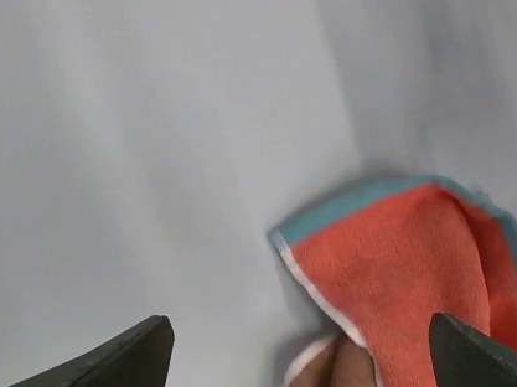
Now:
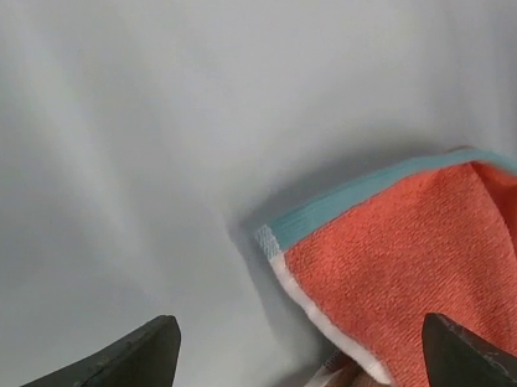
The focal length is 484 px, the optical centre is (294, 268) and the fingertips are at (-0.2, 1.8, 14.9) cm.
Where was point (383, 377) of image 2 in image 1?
[362, 342]
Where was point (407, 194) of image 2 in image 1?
[391, 212]
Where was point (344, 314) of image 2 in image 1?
[335, 294]
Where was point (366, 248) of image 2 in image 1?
[357, 251]
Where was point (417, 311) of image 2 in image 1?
[393, 299]
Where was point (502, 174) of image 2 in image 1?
[473, 208]
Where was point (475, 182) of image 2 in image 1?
[449, 209]
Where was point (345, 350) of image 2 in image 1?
[334, 318]
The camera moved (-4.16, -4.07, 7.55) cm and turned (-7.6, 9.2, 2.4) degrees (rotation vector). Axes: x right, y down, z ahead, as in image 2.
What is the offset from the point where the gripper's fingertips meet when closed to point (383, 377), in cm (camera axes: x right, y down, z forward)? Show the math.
Match in image 1: (362, 342)
Lens distortion: small
Corrected for the turn = (362, 342) rotated by (7.6, -9.2, -2.4) degrees = (285, 275)
Parallax in y = 275 − 377 = -102 px
Pixels from centre = 275 − 268 = 7 px
Depth = (focal length × move down − pixels from centre × move ahead) ÷ parallax = (484 × (-4.07) − 7 × 7.55) ÷ (-102) = (-1969.88 − 52.85) ÷ (-102) = -2022.73 ÷ (-102) = 19.8 cm
Right of the camera = (x − centre x) × depth ÷ focal length = (383 − 294) × 19.8 ÷ 484 = 3.6 cm
Down from the camera = (y − centre y) × depth ÷ focal length = (377 − 268) × 19.8 ÷ 484 = 4.5 cm
Offset = (right, down, depth) − fingertips = (3.6, 4.5, 19.8) − (-0.2, 1.8, 14.9) = (3.8, 2.7, 4.9) cm
Between the fingers? no
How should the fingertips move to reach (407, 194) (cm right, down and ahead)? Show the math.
Match in image 1: (391, 212)
Lens distortion: small
Corrected for the turn = (391, 212) rotated by (7.6, -9.2, -2.4) degrees = (310, 145)
Parallax in x = 310 − 407 = -97 px
Pixels from centre = 310 − 294 = 16 px
Depth = (focal length × move right − pixels from centre × move ahead) ÷ parallax = (484 × (-4.16) − 16 × 7.55) ÷ (-97) = (-2013.44 − 120.8) ÷ (-97) = -2134.24 ÷ (-97) = 22.0 cm
Right of the camera = (x − centre x) × depth ÷ focal length = (407 − 294) × 22.0 ÷ 484 = 5.1 cm
Down from the camera = (y − centre y) × depth ÷ focal length = (194 − 268) × 22.0 ÷ 484 = -3.4 cm
Offset = (right, down, depth) − fingertips = (5.1, -3.4, 22.0) − (-0.2, 1.8, 14.9) = (5.3, -5.2, 7.1) cm
Between the fingers? no
